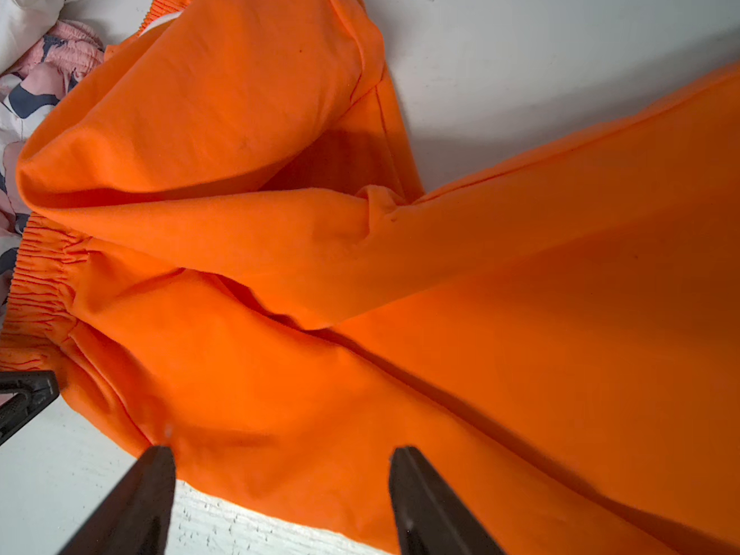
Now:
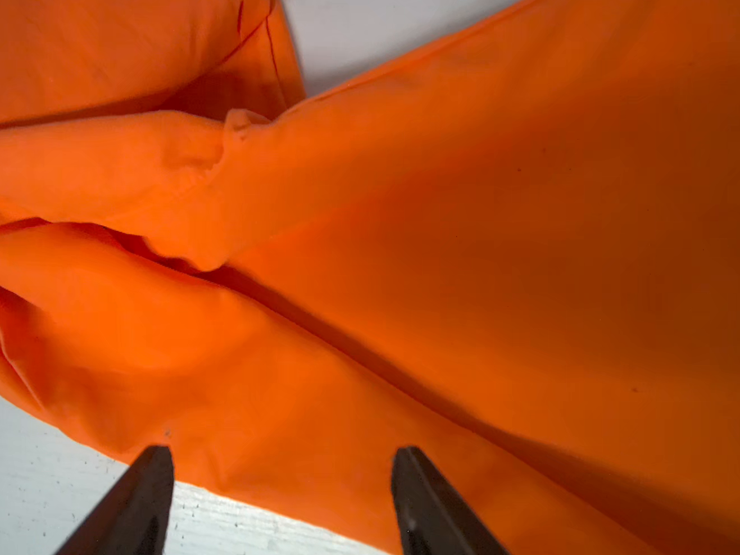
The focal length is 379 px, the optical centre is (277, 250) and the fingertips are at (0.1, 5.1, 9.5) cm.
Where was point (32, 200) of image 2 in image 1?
[189, 264]
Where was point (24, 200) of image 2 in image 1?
[181, 264]
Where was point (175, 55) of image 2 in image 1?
[304, 126]
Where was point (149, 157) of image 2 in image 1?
[301, 230]
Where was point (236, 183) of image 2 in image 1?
[377, 258]
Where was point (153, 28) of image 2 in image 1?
[288, 103]
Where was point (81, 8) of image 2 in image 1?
[229, 85]
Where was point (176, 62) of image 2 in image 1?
[304, 132]
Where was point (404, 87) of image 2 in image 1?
[541, 180]
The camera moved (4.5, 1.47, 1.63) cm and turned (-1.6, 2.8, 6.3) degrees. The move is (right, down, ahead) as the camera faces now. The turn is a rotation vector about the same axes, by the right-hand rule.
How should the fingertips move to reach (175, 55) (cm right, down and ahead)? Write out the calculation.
Same point in image 1: (304, 126)
Lens distortion: small
With the camera's turn undone = (304, 126) rotated by (1.6, -2.8, -6.3) degrees = (271, 113)
Parallax in x = 271 − 175 = 96 px
Pixels from centre = 271 − 277 = -6 px
Depth = (focal length × move right − pixels from centre × move ahead) / parallax = (379 × 4.5 − (-6) × 1.63) / 96 = (1705.5 − (-9.78)) / 96 = 1715.28 / 96 = 17.9 cm
Right of the camera ≈ -4.9 cm
Down from the camera ≈ -8.6 cm
Offset = (right, down, depth) − fingertips = (-4.9, -8.6, 17.9) − (0.1, 5.1, 9.5) = (-5.0, -13.7, 8.4) cm
Is that point where the fingertips would close? no
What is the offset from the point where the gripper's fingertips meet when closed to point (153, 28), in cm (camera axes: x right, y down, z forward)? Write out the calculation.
Same point in image 1: (288, 103)
Lens distortion: small
With the camera's turn undone = (288, 103) rotated by (1.6, -2.8, -6.3) degrees = (253, 91)
Parallax in x = 253 − 153 = 100 px
Pixels from centre = 253 − 277 = -24 px
Depth = (focal length × move right − pixels from centre × move ahead) / parallax = (379 × 4.5 − (-24) × 1.63) / 100 = (1705.5 − (-39.12)) / 100 = 1744.62 / 100 = 17.4 cm
Right of the camera ≈ -5.8 cm
Down from the camera ≈ -9.4 cm
Offset = (right, down, depth) − fingertips = (-5.8, -9.4, 17.4) − (0.1, 5.1, 9.5) = (-5.9, -14.5, 7.9) cm
Is that point where the fingertips would close? no
